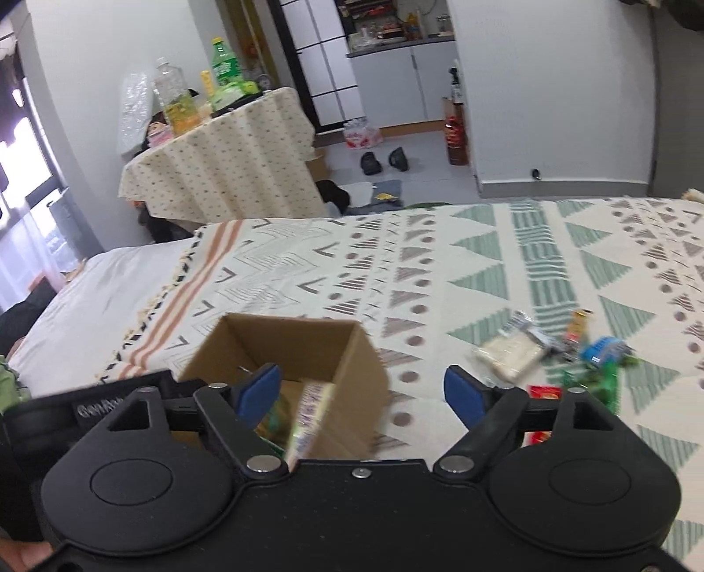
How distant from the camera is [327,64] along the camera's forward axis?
2584 mm

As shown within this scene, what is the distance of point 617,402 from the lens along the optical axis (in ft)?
0.654

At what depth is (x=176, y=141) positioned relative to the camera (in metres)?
0.643

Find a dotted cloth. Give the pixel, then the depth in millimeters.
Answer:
(228, 163), 728 millimeters

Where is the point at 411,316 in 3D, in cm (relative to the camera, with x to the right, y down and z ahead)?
(5.8, 3.1, 37.4)

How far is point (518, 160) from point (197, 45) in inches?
65.69

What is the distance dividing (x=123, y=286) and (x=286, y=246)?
491mm

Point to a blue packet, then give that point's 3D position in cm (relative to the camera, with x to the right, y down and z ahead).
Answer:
[600,350], at (22.3, 5.7, 24.3)

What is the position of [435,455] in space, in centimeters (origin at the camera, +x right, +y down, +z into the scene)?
(6.2, 13.7, 24.3)

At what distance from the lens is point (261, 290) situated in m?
0.505

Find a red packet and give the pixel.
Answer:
(544, 393)

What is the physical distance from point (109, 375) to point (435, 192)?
1.546m

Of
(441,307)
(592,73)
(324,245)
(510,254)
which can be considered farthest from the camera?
(592,73)

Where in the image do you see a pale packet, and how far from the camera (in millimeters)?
(510,354), 281 millimeters

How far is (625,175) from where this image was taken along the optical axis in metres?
1.139

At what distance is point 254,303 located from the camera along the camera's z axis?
48.1 cm

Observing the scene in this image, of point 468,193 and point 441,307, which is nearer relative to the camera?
point 441,307

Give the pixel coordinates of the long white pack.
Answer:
(309, 414)

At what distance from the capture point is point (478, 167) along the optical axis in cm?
143.4

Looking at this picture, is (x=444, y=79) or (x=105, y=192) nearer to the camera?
(x=105, y=192)

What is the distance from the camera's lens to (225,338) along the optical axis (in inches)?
12.06

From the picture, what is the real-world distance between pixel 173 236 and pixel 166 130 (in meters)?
0.563
